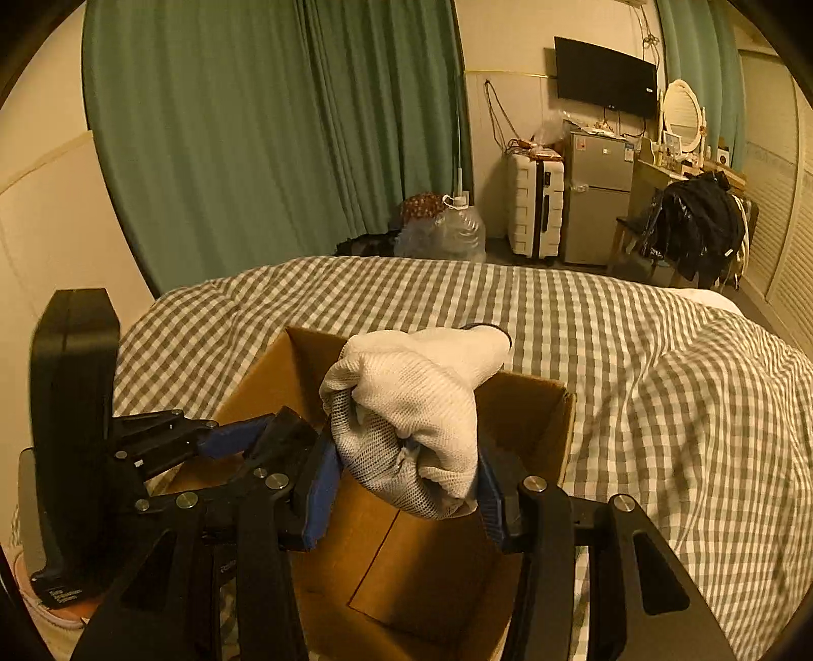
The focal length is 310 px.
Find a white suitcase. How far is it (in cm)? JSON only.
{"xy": [535, 209], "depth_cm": 143.0}
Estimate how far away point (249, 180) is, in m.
1.035
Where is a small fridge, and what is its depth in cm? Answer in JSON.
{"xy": [599, 193], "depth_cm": 129.5}
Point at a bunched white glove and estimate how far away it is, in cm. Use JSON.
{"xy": [421, 402], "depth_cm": 9.3}
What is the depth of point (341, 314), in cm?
37.3
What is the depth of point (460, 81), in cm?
136.1
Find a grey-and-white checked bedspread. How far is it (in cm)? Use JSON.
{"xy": [660, 397], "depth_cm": 20.9}
